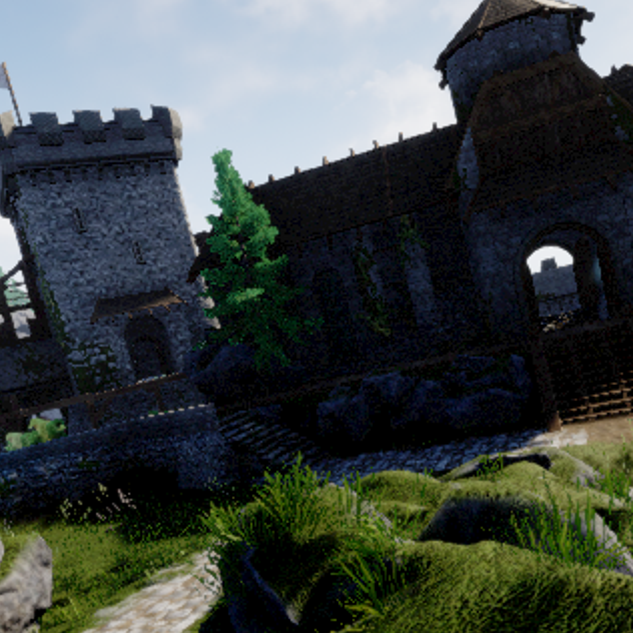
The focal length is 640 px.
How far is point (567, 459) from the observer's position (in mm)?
13142

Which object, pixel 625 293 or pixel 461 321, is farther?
pixel 461 321

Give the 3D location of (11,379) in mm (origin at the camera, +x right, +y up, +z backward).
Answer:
(-19048, -4179, -41066)

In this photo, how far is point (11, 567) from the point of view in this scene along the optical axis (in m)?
11.1

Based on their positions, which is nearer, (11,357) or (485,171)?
(485,171)

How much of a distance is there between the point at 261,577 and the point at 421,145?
2413cm

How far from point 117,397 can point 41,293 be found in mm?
9451

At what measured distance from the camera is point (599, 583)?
13.3 ft

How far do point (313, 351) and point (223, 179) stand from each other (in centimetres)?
807

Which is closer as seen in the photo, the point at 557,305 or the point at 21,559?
the point at 21,559

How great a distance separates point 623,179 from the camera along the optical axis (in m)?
21.9

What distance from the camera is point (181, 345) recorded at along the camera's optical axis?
44263mm

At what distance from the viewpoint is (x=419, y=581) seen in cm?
494

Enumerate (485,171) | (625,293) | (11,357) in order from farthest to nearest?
(11,357) > (485,171) > (625,293)

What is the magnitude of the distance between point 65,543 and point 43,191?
30253 millimetres

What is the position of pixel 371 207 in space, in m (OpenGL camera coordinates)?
(2.36, 4.40, -27.52)

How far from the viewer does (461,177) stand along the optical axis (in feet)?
77.2

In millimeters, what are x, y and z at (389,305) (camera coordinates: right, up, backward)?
(3176, 347, -27588)

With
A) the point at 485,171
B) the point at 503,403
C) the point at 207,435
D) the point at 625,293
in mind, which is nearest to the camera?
the point at 503,403

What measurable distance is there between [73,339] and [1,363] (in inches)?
181

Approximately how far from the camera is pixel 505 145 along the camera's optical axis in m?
23.1

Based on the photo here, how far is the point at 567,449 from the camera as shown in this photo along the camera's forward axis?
1466 centimetres

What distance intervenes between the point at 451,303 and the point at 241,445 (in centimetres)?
1137
